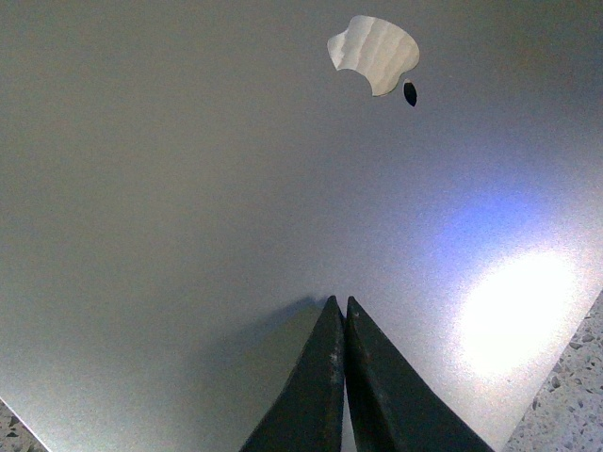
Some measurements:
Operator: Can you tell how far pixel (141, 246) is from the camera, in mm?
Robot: 102 mm
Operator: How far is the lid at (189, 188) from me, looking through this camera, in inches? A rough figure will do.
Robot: 4 in
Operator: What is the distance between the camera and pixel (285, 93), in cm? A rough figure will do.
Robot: 11 cm
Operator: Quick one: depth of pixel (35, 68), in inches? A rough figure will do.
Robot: 4 in
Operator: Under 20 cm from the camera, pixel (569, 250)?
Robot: yep
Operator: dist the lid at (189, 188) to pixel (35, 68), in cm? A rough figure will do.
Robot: 6 cm
